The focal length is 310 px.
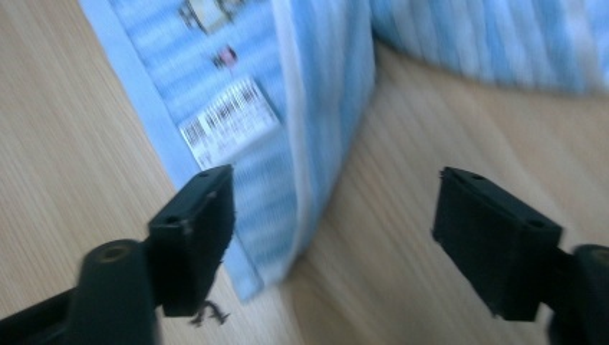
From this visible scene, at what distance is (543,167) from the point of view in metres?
0.134

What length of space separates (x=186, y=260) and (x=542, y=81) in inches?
6.32

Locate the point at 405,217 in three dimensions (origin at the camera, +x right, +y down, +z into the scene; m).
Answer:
(0.044, 0.020, 0.134)

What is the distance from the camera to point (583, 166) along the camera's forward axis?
0.133 meters

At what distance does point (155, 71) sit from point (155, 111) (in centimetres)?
2.0

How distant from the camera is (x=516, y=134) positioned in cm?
13.6

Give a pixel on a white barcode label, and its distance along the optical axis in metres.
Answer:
[229, 121], 0.141 metres

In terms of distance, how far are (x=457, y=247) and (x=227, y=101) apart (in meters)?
0.110

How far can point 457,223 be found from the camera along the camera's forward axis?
0.087m

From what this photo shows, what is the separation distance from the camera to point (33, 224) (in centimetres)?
14.2

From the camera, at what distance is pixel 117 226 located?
0.458ft

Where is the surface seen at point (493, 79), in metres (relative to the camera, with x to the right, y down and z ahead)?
(0.085, -0.042, 0.140)

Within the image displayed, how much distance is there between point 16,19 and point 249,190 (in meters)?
0.147

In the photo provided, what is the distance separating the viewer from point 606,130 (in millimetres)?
135

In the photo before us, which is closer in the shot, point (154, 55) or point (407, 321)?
point (407, 321)

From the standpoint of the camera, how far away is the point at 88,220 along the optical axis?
0.141m

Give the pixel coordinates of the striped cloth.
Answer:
(323, 108)

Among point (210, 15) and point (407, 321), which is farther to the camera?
point (210, 15)
